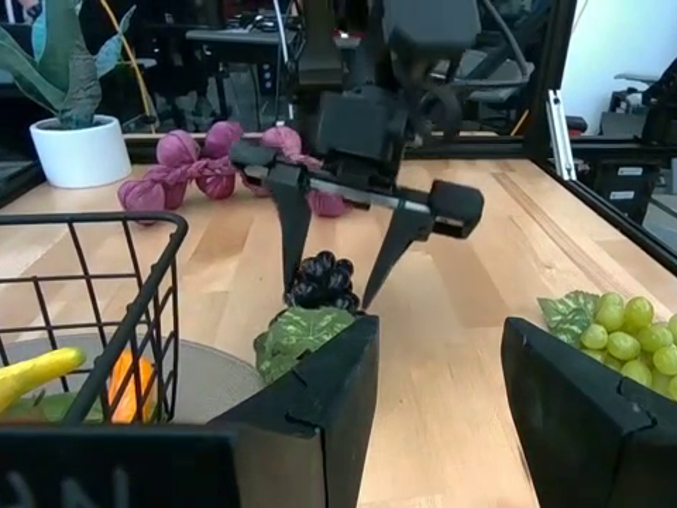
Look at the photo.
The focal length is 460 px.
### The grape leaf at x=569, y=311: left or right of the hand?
Right

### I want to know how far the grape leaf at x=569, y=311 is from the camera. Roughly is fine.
Approximately 352 mm

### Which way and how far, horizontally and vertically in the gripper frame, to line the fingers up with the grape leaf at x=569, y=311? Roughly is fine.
Right: 118 mm, then down: 103 mm

